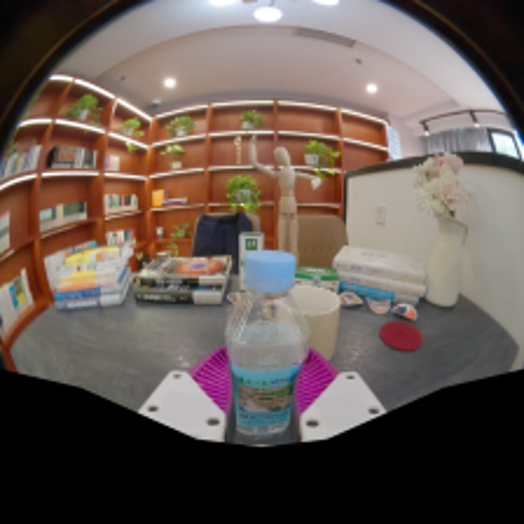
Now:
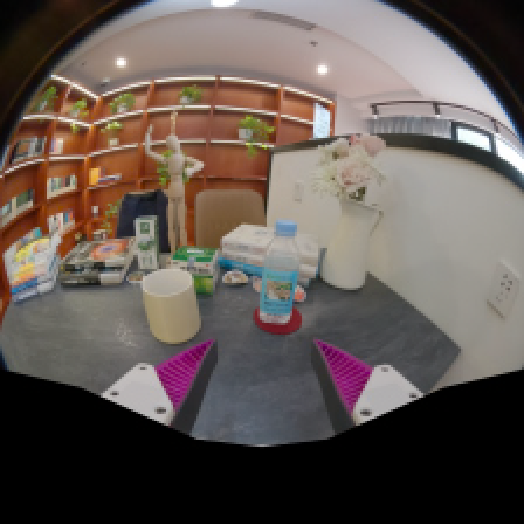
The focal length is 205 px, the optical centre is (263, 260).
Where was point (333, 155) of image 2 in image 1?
[426, 175]
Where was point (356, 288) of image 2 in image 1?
[453, 305]
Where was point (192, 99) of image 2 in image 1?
[254, 124]
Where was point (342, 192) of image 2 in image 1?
[446, 210]
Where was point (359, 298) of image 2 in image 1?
[455, 314]
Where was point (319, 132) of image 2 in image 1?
[393, 153]
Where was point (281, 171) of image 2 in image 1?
[360, 195]
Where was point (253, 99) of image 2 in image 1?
[313, 123]
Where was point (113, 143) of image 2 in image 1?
[176, 167]
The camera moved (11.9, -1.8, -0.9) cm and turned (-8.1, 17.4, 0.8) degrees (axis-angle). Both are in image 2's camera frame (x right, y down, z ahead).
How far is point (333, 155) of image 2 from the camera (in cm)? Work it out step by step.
Same point in image 1: (426, 175)
Lens distortion: too large to triangulate
Depth ≈ 43.6 cm
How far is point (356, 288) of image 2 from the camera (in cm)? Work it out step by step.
Same point in image 1: (453, 305)
Lens distortion: too large to triangulate
Depth ≈ 46.3 cm
